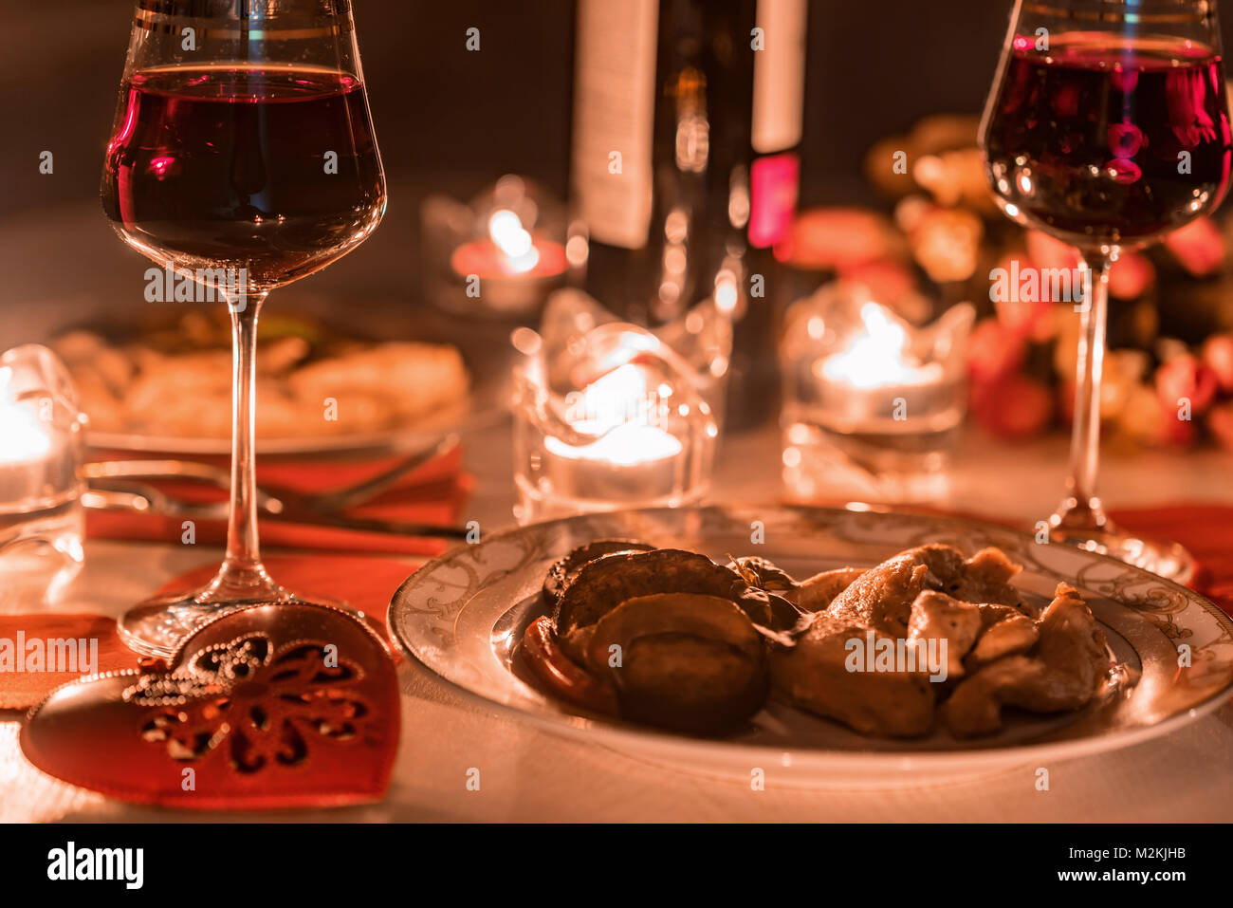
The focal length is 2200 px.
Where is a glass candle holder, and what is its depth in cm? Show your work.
Location: (615, 409)
Edge pixels: (516, 480), (730, 329)
Apparent span = √((730 - 516)² + (480 - 329)²) = 262 px
Physical span ≈ 9.6 cm
Depth = focal length · physical span / apparent span = 2200 · 9.6 / 262 = 80.6 cm
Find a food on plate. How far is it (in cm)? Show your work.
Location: (809, 643)
Edge pixels: (528, 628), (1105, 653)
Apparent span = √((1105 - 528)² + (653 - 628)²) = 578 px
Physical span ≈ 16.0 cm
Depth = focal length · physical span / apparent span = 2200 · 16.0 / 578 = 60.9 cm
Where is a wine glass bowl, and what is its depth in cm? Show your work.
Location: (243, 169)
Edge pixels: (107, 161), (381, 176)
Apparent span = √((381 - 107)² + (176 - 161)²) = 274 px
Physical span ≈ 8.3 cm
Depth = focal length · physical span / apparent span = 2200 · 8.3 / 274 = 66.6 cm
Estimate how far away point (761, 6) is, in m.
0.89
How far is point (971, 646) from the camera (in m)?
0.61
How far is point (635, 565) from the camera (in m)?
0.64
